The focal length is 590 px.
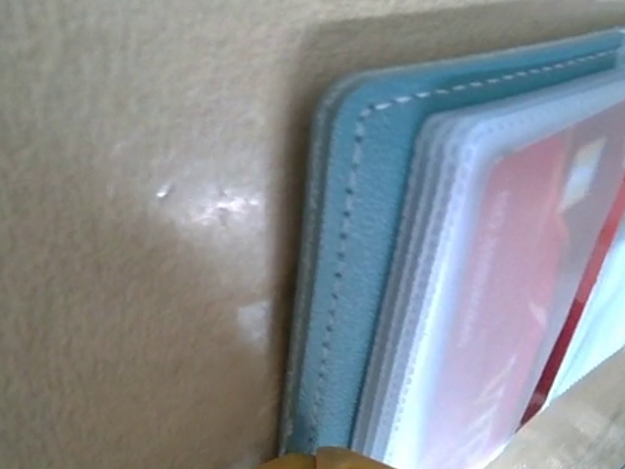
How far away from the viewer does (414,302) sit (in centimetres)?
7.7

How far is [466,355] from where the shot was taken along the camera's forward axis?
9.3cm

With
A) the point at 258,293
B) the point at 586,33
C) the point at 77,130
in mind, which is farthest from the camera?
the point at 586,33

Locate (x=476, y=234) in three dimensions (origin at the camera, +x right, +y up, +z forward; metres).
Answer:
(0.021, 0.000, 0.076)

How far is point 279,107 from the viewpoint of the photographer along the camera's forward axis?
6.2cm

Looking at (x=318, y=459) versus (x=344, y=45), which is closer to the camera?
(x=344, y=45)

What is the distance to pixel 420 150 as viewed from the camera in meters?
0.068

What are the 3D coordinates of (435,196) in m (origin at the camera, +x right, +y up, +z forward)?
(0.014, 0.004, 0.069)

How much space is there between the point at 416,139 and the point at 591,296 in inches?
3.14

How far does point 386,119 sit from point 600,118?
0.135 ft

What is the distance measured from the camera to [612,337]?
16.1 centimetres

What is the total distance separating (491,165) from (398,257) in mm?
16

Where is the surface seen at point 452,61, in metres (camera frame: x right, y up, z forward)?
(0.017, 0.021, 0.071)

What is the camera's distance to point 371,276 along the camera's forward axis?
0.075 meters

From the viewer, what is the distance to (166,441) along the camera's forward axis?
0.243 feet

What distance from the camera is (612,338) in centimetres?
16.1

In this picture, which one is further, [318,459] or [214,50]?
[318,459]

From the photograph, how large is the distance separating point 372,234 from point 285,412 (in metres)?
0.033

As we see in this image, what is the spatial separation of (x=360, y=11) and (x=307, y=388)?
49 mm

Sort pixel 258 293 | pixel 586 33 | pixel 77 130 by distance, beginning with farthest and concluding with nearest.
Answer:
pixel 586 33 > pixel 258 293 > pixel 77 130

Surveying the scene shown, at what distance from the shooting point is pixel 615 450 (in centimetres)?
34.2

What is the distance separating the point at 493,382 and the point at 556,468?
177mm

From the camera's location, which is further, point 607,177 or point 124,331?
point 607,177
